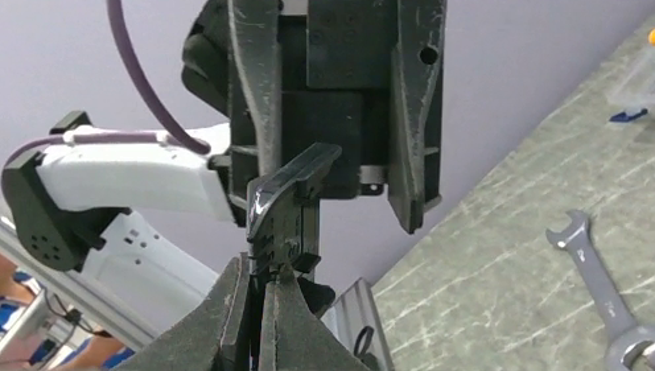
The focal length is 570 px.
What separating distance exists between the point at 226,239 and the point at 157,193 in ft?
1.40

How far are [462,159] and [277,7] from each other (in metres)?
0.62

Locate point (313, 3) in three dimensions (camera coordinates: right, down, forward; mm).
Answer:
(-7, -82, 260)

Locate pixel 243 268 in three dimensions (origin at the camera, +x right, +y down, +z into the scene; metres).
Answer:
(-0.020, 0.019, 0.133)

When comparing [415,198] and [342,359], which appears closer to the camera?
[342,359]

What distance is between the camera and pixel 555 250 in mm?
583

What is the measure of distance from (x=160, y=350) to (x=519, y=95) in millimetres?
800

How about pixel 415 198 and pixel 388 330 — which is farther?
pixel 388 330

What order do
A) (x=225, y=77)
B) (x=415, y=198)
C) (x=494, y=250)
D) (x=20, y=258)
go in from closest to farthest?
(x=415, y=198) < (x=225, y=77) < (x=494, y=250) < (x=20, y=258)

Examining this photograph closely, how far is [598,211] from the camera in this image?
570 millimetres

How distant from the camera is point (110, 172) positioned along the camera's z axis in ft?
1.44

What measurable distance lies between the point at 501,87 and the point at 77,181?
582 millimetres

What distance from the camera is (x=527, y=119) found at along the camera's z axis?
2.704ft

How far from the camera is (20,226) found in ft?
1.62

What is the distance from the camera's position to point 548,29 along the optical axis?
0.79 metres

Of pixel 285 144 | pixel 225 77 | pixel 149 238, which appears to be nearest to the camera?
pixel 285 144

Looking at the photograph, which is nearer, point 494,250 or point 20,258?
point 494,250

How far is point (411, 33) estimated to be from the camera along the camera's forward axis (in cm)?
24.1

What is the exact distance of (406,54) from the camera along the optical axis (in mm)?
236

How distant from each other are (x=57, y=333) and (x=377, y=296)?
662 mm

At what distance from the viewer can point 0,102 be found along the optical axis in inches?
30.12

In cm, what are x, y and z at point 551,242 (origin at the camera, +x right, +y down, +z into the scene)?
(22.1, 5.7, 58.5)

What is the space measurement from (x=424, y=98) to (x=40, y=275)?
76.5 centimetres
